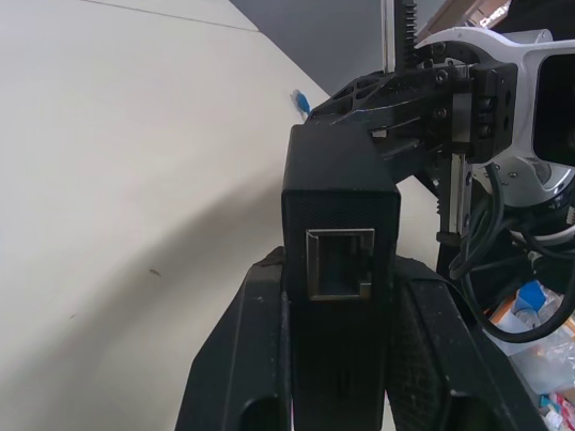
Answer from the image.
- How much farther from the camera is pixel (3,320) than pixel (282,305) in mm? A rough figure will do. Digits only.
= 65
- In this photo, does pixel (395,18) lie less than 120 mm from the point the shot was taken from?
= Nope.
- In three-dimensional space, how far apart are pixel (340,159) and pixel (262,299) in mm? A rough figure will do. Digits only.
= 31
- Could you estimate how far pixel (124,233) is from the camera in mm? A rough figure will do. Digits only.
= 200
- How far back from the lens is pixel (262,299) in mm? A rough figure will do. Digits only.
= 77
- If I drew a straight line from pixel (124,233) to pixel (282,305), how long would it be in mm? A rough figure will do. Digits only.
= 146
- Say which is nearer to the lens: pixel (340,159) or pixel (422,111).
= pixel (340,159)
